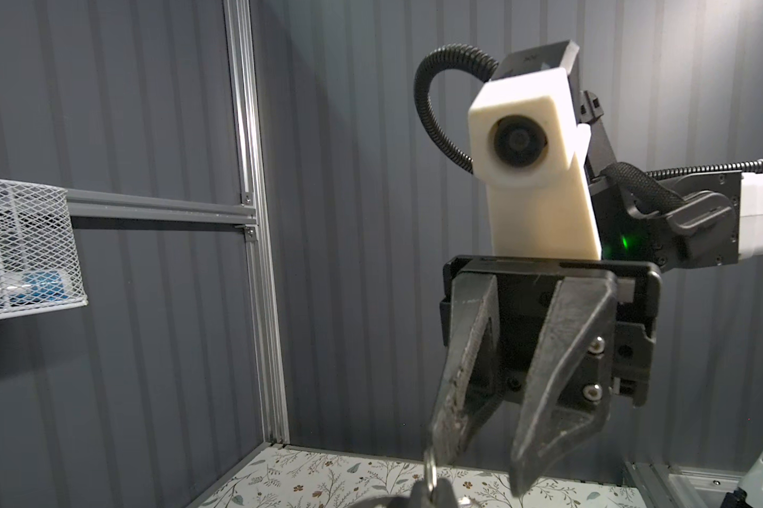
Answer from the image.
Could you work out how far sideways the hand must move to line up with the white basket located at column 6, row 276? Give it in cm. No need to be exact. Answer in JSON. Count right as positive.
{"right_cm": -36}
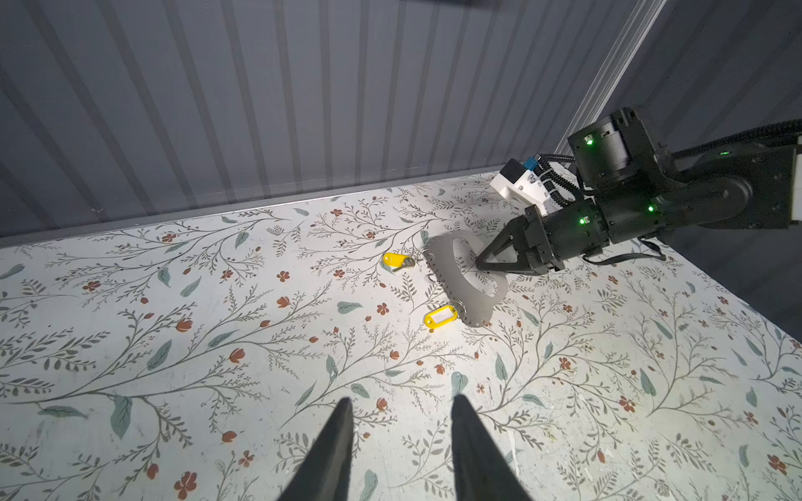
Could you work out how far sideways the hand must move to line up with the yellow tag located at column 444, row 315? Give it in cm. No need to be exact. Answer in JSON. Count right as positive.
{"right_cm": 6}
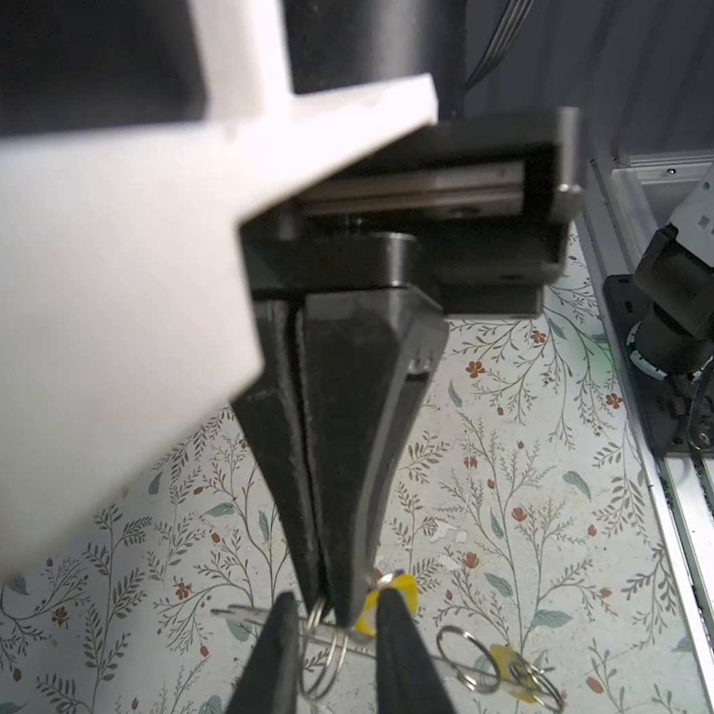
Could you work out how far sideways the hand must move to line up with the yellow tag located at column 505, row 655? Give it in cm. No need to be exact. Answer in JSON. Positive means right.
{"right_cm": 13}
